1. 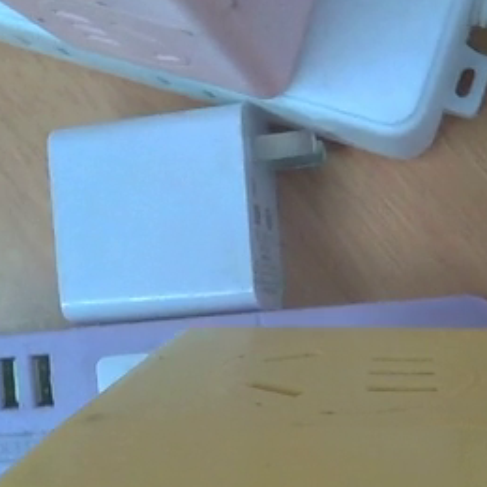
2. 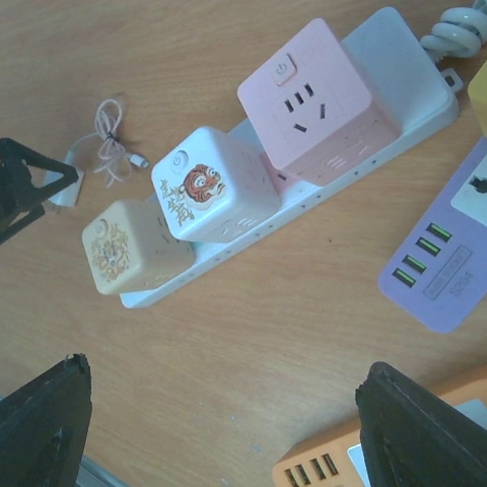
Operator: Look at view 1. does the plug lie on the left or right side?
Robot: left
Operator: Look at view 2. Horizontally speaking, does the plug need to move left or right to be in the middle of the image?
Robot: left
